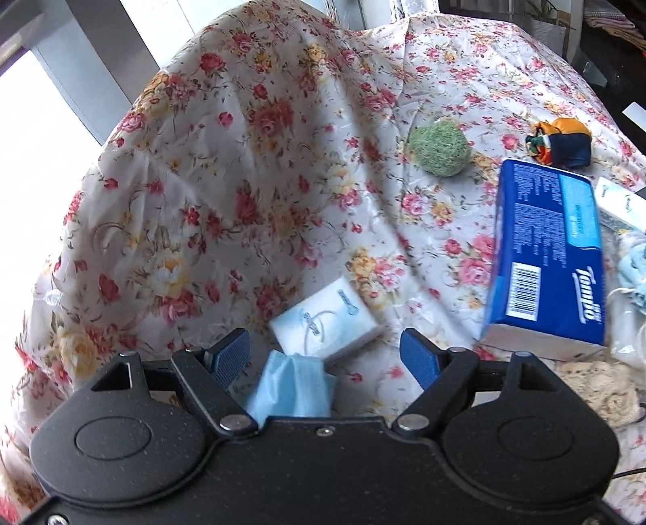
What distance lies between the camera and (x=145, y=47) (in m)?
0.236

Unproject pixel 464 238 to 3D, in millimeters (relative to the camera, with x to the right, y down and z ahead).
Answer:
(123, -21, 247)

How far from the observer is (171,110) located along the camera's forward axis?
0.171 meters

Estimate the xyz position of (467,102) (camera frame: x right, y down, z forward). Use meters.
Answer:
(0.193, -0.218, 0.335)

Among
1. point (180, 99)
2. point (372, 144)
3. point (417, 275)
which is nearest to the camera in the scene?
point (180, 99)

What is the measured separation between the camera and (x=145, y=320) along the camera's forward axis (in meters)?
0.151

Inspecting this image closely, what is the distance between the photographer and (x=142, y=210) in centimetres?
15.6

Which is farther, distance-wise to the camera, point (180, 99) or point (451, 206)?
point (451, 206)

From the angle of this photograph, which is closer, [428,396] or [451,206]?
[428,396]

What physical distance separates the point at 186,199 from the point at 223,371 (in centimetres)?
11.9

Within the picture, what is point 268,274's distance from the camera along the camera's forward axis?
23.2cm

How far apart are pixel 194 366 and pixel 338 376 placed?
0.156 meters

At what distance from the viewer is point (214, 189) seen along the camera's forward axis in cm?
18.7

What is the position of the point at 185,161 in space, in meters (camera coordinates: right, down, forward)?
(-0.092, -0.067, 0.176)

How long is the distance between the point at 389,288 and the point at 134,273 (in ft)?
0.600

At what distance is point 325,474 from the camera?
0.146 feet

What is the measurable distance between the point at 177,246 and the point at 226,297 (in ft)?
0.158

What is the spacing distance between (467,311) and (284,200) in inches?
6.86

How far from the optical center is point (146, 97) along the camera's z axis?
6.37 inches

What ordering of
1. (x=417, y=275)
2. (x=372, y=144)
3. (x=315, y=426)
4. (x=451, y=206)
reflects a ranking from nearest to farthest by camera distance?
(x=315, y=426), (x=417, y=275), (x=451, y=206), (x=372, y=144)

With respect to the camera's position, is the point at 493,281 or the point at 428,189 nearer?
the point at 493,281

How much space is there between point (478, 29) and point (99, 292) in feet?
2.237

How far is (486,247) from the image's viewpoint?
237 mm
